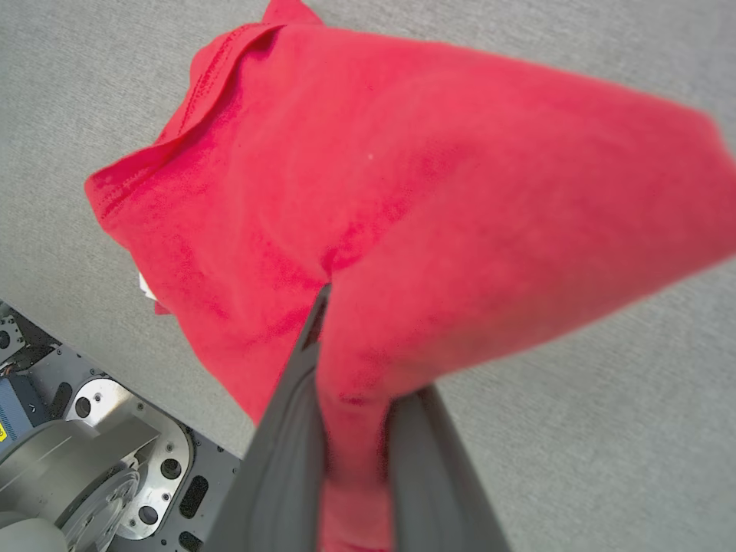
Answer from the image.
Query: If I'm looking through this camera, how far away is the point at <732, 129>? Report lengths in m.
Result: 0.177 meters
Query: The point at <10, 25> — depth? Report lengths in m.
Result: 0.228 meters
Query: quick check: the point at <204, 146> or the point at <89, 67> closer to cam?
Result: The point at <204, 146>
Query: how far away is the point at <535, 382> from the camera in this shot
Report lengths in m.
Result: 0.193 meters
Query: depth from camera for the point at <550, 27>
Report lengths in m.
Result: 0.186 meters
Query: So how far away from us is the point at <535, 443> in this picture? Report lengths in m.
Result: 0.196 meters
